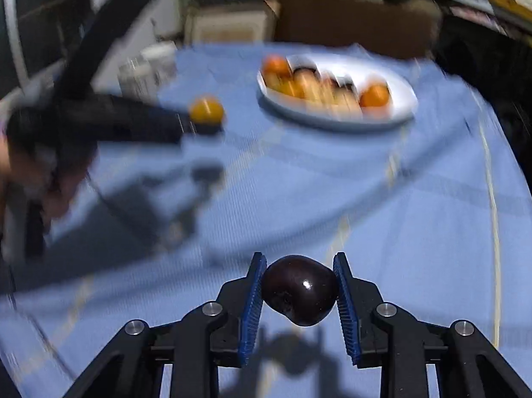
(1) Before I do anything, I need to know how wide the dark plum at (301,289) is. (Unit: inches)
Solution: approx. 1.2 inches
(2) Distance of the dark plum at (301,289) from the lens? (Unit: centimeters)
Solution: approx. 9.6 centimeters
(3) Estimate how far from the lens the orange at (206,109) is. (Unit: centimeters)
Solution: approx. 21.6 centimeters
